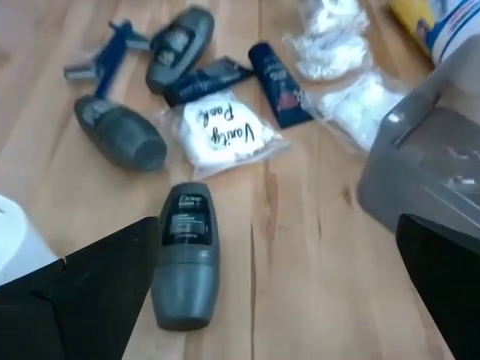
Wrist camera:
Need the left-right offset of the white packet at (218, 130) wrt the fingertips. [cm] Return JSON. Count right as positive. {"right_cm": -4.3}
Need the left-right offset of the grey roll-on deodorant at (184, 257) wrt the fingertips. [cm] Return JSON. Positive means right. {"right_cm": -5.5}
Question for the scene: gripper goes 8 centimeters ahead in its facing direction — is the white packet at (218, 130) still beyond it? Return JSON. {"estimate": true}
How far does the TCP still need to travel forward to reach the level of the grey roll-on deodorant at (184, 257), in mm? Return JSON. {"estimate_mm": 75}
